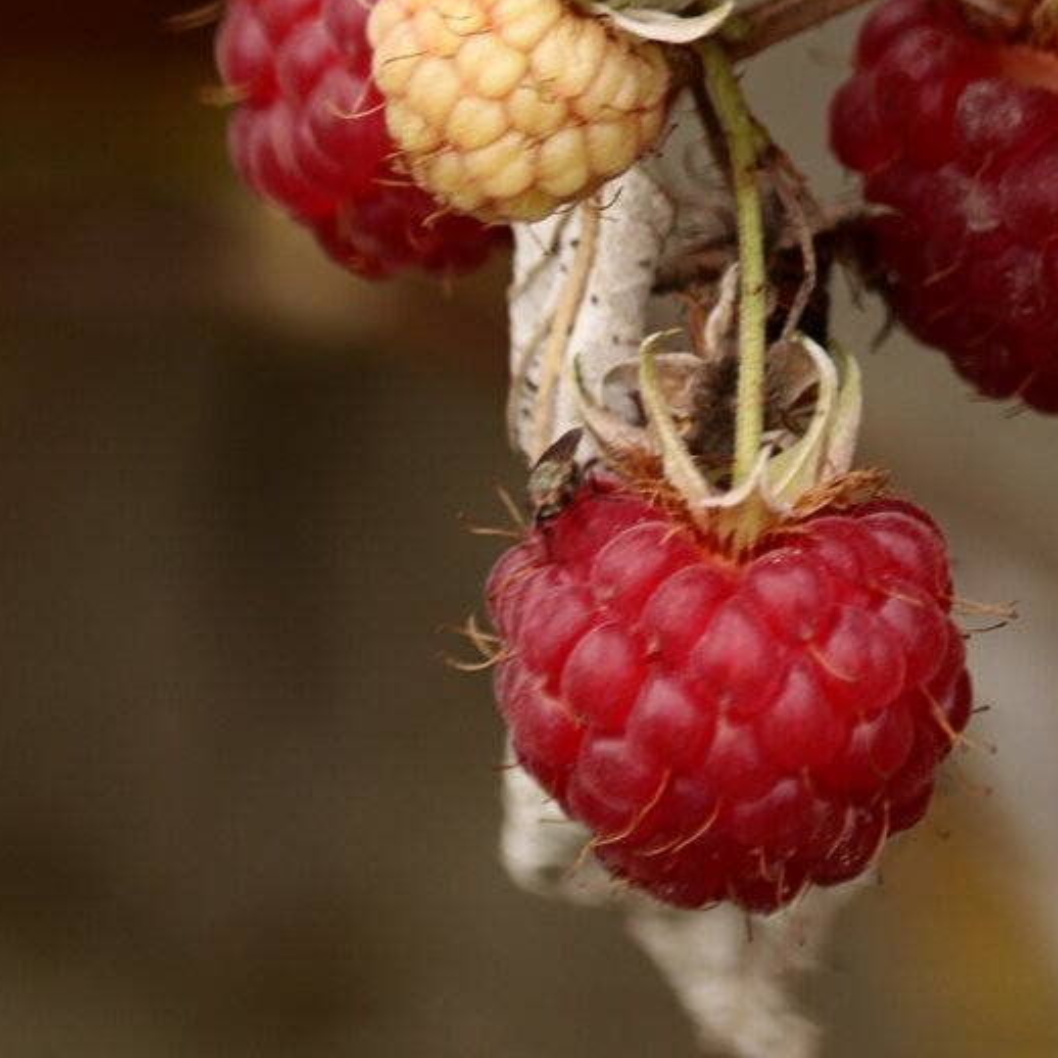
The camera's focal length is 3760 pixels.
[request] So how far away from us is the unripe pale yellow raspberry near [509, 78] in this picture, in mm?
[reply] 141 mm
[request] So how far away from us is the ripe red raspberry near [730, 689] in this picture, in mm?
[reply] 151 mm
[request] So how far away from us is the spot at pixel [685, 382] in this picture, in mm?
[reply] 154 mm
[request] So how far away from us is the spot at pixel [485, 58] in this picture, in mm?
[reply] 141 mm
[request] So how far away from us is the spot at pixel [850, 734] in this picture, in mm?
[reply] 150 mm
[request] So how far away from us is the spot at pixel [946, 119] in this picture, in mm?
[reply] 169 mm
